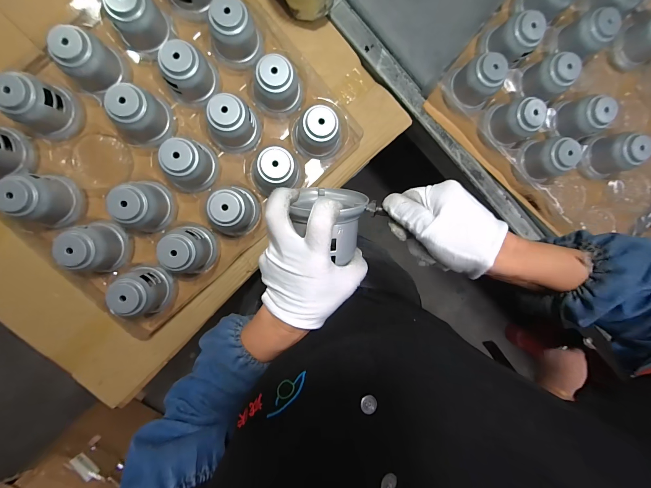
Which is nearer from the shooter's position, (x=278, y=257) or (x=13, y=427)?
(x=278, y=257)

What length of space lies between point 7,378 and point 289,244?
190.0 centimetres

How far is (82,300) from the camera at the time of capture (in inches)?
19.97

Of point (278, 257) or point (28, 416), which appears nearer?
point (278, 257)

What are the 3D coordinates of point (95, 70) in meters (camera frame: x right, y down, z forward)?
(-0.361, -0.273, 0.446)

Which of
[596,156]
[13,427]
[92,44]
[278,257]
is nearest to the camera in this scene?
[278,257]

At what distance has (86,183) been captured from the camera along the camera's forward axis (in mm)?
500

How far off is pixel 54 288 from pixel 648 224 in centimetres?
116.9

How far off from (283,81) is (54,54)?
1.089ft

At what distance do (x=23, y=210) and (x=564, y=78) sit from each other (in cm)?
91.3

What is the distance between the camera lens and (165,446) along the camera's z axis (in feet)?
0.821

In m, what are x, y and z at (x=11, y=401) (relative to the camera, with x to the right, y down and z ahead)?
(-1.491, 0.750, 1.348)

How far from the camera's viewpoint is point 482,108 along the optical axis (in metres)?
0.564

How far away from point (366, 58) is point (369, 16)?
7.8cm

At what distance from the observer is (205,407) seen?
0.292 metres

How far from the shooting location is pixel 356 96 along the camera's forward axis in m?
0.559

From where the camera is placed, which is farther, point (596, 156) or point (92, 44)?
point (596, 156)

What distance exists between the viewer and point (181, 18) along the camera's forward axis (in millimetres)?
490

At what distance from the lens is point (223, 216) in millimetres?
457

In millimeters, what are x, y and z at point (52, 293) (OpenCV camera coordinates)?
(-481, 87, 500)

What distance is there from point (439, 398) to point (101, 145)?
24.71 inches

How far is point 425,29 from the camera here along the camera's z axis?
1.817 ft

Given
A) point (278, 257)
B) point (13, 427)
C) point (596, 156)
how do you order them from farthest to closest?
point (13, 427) → point (596, 156) → point (278, 257)
